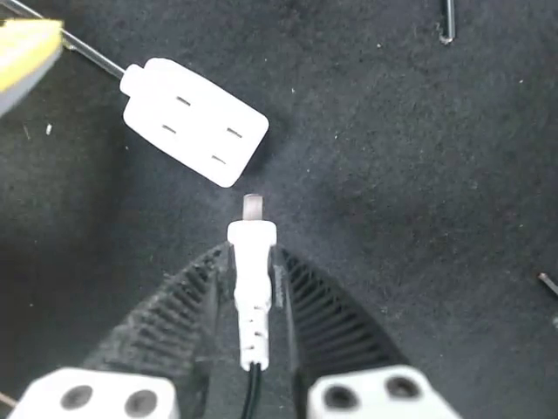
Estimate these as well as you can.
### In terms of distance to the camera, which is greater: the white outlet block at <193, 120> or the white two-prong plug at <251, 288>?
The white outlet block, I'd say.

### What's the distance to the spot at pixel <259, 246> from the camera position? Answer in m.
0.119 m.

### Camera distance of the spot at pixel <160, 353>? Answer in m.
Approximately 0.082 m.

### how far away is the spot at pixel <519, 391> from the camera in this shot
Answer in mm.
That's 202 mm.

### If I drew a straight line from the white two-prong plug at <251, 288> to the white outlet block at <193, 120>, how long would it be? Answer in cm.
They're about 6.7 cm apart.

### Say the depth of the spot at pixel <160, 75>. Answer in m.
The spot at pixel <160, 75> sits about 0.143 m away.

